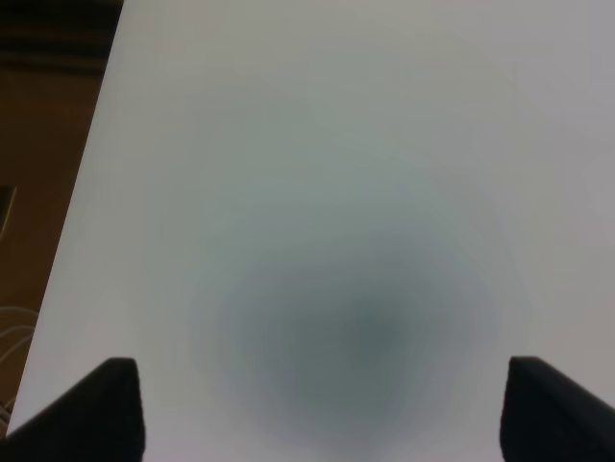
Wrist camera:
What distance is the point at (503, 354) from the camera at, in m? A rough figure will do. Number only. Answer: 0.43
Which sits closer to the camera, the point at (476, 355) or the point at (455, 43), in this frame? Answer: point at (476, 355)
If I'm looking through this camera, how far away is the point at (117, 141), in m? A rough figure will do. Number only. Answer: 0.51
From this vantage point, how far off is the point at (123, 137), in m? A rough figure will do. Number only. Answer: 0.51
